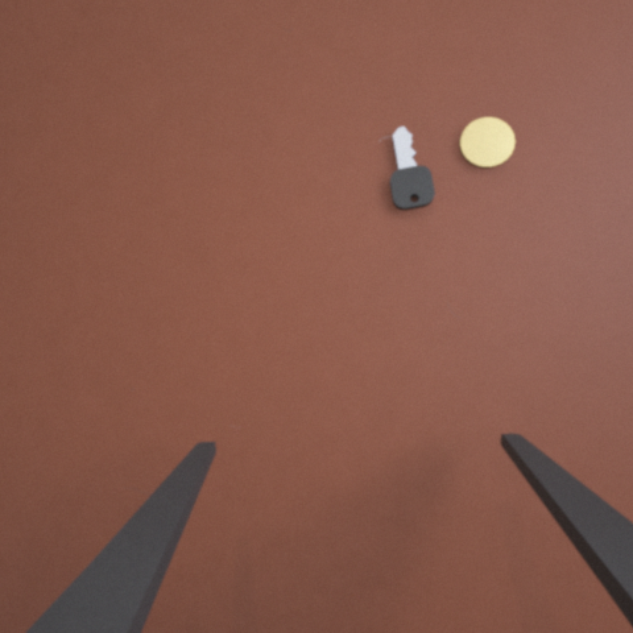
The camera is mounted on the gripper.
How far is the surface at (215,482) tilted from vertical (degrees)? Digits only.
90

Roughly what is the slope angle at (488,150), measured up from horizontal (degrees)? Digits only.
0

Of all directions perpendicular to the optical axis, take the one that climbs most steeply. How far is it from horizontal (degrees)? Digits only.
10

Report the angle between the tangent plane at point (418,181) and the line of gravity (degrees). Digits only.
90

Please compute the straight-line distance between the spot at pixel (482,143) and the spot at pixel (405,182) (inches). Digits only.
1.5

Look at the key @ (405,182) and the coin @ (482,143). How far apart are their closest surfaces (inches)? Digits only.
0.7

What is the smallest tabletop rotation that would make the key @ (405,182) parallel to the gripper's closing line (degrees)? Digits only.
84

